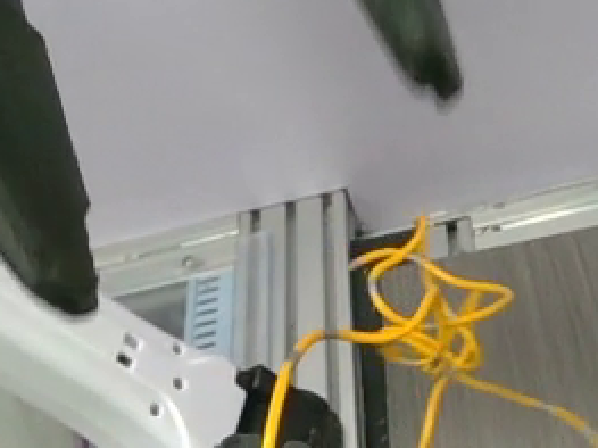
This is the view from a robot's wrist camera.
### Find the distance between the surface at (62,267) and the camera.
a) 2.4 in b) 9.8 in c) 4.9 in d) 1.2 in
c

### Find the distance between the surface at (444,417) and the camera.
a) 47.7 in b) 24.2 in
b

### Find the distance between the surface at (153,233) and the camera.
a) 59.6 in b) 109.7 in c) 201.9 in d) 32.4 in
d

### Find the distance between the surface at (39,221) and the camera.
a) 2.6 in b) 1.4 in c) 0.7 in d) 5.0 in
d

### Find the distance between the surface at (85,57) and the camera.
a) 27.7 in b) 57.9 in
a

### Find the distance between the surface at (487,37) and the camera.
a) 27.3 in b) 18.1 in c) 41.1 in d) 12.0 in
a

